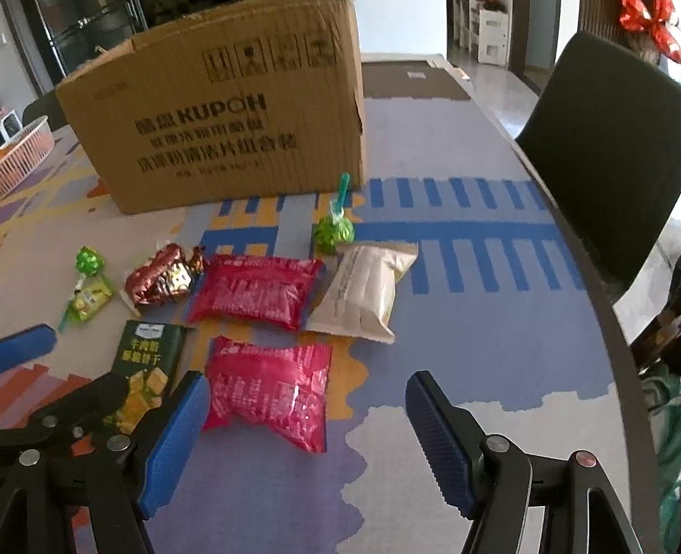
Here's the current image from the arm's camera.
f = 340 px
Find the cardboard box. Give the pixel, then the depth in meters. Write "null" for anything that's not in the picture.
(222, 126), 0.205 m

Point to the beige packet. Write "null" for anything that's not in the picture.
(363, 290)

How far do you reckon the spot at pixel (492, 192) is from the spot at pixel (303, 182) in meters? Use a full sentence.
The actual distance between the spot at pixel (492, 192) and the spot at pixel (303, 182) is close to 0.153 m.

quick check: the spot at pixel (444, 174) or the spot at pixel (469, 135) closer to cam? Use a full sentence.
Of the spot at pixel (444, 174) and the spot at pixel (469, 135), the lower depth value goes to the spot at pixel (444, 174).

